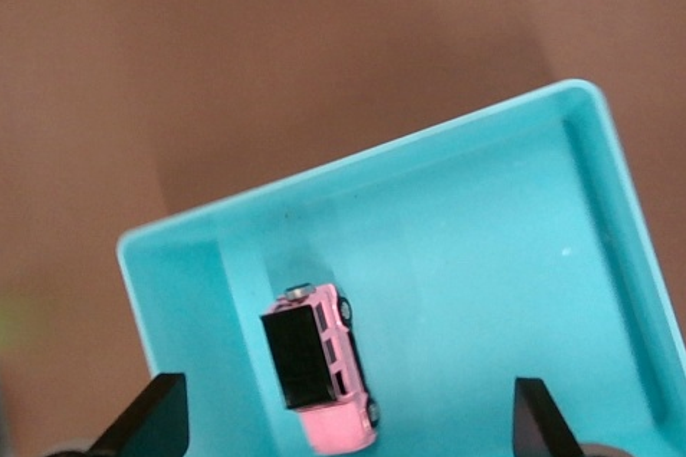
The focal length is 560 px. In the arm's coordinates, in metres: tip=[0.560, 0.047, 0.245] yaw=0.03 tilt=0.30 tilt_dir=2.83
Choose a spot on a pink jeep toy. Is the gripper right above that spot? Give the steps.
Pink jeep toy: pixel (307, 324)
Where the gripper would land: (469, 261)
Error right in the picture ≈ -0.106 m
Error up in the picture ≈ -0.039 m
Picture right, in the arm's axes = (cos(yaw), sin(yaw)) = (cos(0.03), sin(0.03)) = (1.000, 0.030)
Picture up, in the arm's axes = (-sin(yaw), cos(yaw)) = (-0.030, 1.000)
Move = error right · picture right + error up · picture up = -0.106 · (1.000, 0.030) + (-0.039) · (-0.030, 1.000) = (-0.105, -0.042) m
New position = tip + move = (0.560, 0.047) + (-0.105, -0.042) = (0.455, 0.005) m
Length of the move = √((-0.105)² + (-0.042)²) = 0.113 m
Lined up (within 0.02 m)? 0.113 ≥ 0.02, so no
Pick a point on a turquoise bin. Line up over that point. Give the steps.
Turquoise bin: pixel (482, 240)
Where the gripper would land: (469, 261)
Error right in the picture ≈ 0.009 m
Error up in the picture ≈ 0.015 m
Picture right, in the arm's axes = (cos(yaw), sin(yaw)) = (cos(0.03), sin(0.03)) = (1.000, 0.030)
Picture up, in the arm's axes = (-sin(yaw), cos(yaw)) = (-0.030, 1.000)
Move = error right · picture right + error up · picture up = 0.009 · (1.000, 0.030) + 0.015 · (-0.030, 1.000) = (0.009, 0.015) m
New position = tip + move = (0.560, 0.047) + (0.009, 0.015) = (0.569, 0.062) m
Length of the move = √(0.009² + 0.015²) = 0.017 m
Lined up to begin with (within 0.02 m)? 0.017 < 0.02, so yes
